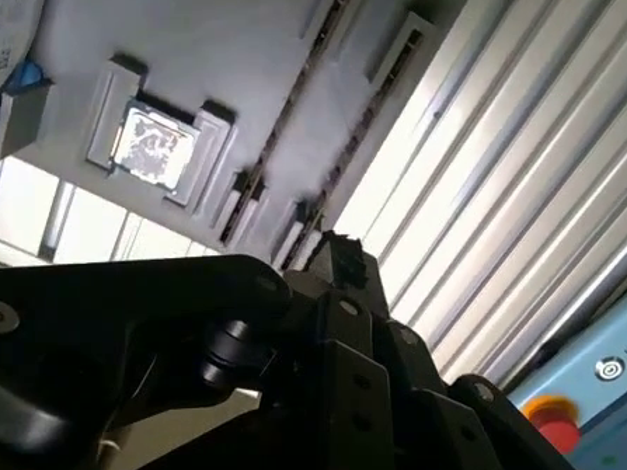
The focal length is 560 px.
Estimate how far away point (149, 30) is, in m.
0.262
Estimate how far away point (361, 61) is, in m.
0.268
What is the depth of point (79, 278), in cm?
8.6
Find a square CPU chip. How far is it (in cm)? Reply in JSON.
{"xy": [153, 146], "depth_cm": 27.8}
